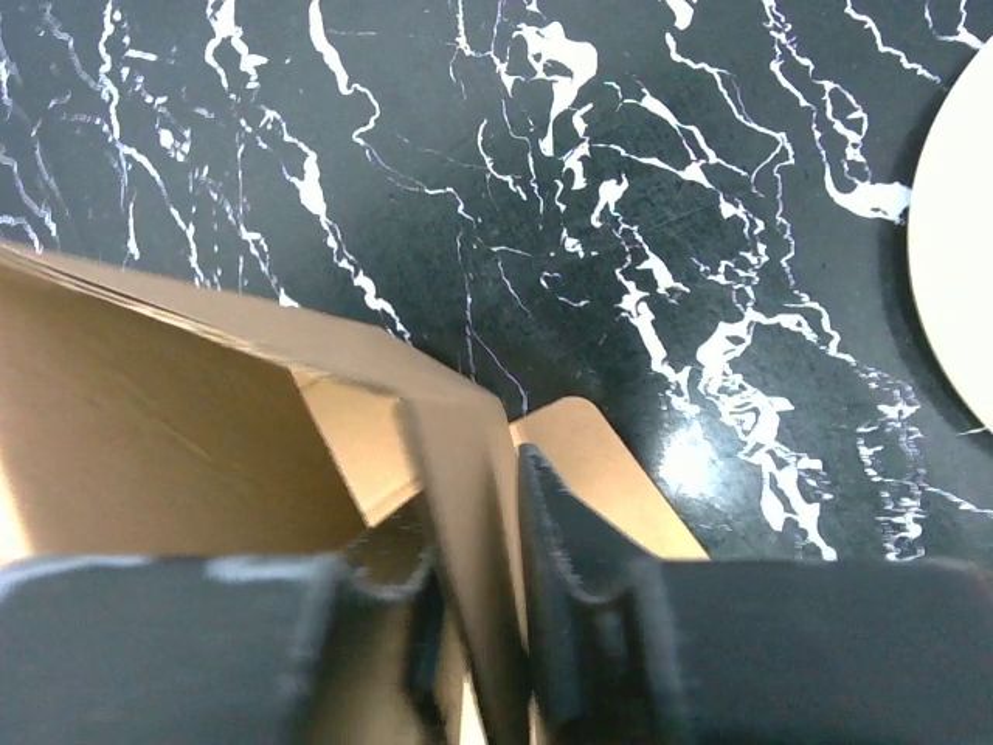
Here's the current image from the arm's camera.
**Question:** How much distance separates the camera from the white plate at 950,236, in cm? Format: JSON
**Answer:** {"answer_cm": 21.7}

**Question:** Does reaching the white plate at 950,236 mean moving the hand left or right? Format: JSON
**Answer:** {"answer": "right"}

